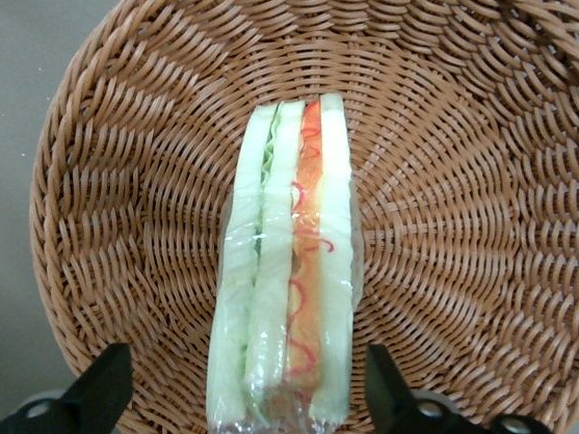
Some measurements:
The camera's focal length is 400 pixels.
Locate a sandwich and estimate the distance from the camera (inches). Format: JSON Answer: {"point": [289, 269], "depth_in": 6}
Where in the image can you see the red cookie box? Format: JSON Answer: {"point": null}
Do you have the basket in sight? Format: JSON Answer: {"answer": true}
